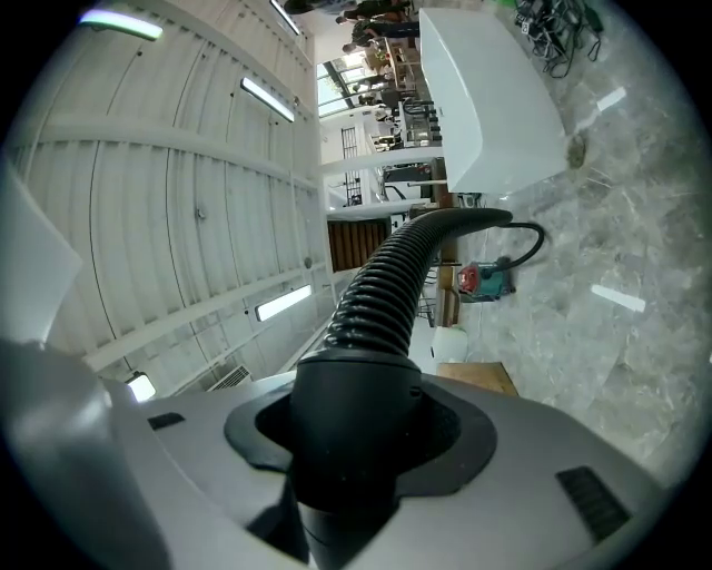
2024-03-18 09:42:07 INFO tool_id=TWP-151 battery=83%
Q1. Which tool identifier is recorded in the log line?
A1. TWP-151

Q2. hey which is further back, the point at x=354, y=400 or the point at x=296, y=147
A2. point at x=296, y=147

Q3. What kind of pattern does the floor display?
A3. Grey, marble-like veining

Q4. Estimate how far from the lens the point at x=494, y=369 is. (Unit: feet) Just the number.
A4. 3.9

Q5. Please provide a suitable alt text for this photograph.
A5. A sideways fisheye view from a grey device shows a large workshop with a white ceiling, a shiny floor and people in the background.

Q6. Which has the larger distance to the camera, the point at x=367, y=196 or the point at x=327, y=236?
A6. point at x=367, y=196

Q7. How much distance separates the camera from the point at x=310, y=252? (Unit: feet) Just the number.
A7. 11.4

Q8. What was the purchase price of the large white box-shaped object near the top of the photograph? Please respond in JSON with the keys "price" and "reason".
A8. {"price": null, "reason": "The price cannot be determined from the photograph."}

